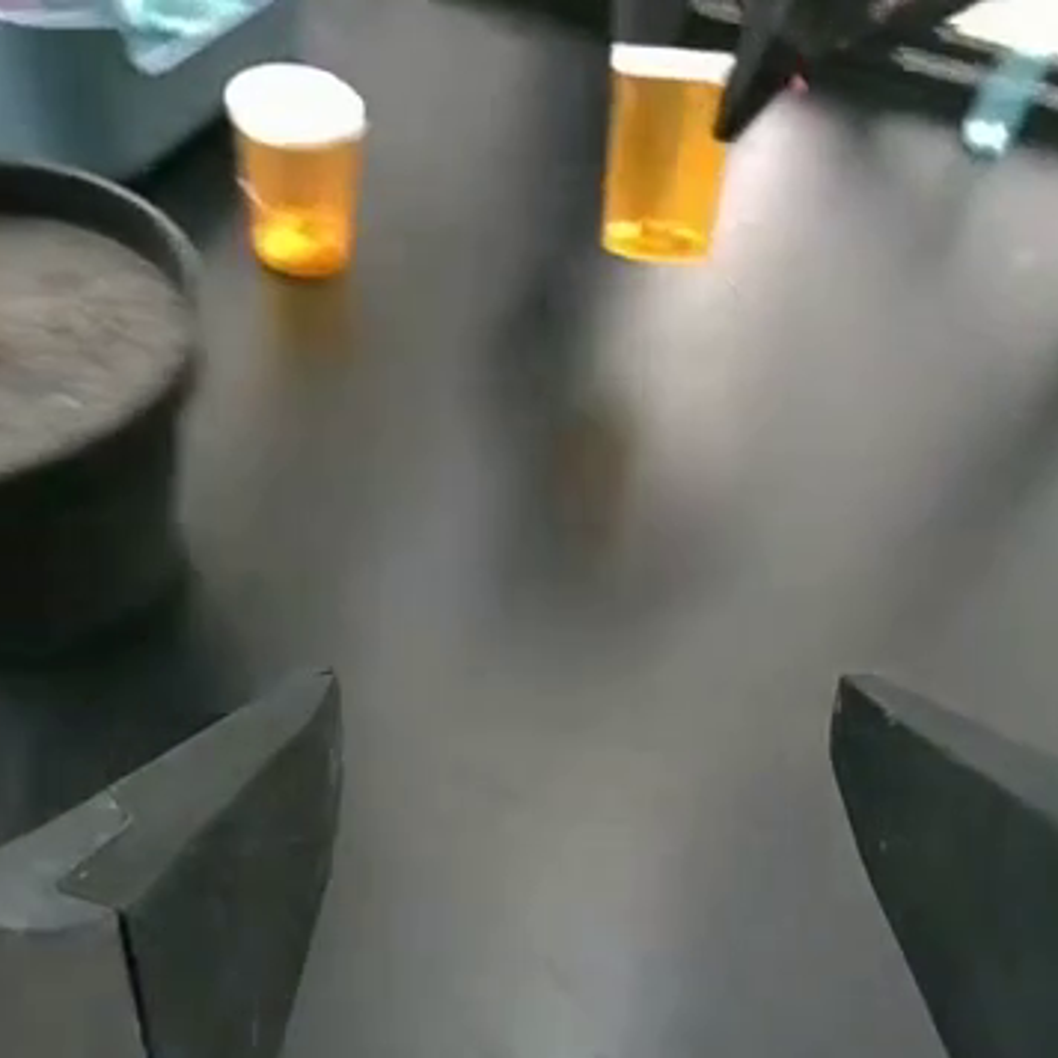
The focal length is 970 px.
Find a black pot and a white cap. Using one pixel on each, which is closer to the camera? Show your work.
Black pot: at (19, 554), depth ~ 22.6 cm
White cap: at (298, 108), depth ~ 35.4 cm
Compare the depths: 22.6 < 35.4
Closer: black pot
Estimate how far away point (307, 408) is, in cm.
35.2
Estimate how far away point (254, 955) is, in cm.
7.8
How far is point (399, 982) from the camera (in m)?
0.24
